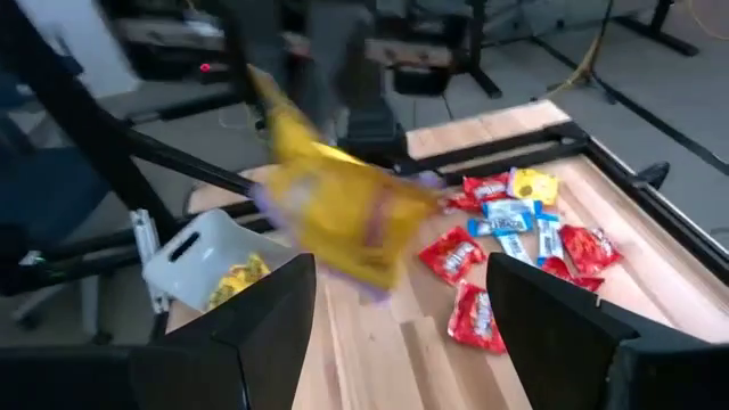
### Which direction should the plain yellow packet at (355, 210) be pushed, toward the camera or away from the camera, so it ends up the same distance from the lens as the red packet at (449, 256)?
away from the camera

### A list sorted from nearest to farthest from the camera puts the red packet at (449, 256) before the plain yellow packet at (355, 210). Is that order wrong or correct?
wrong

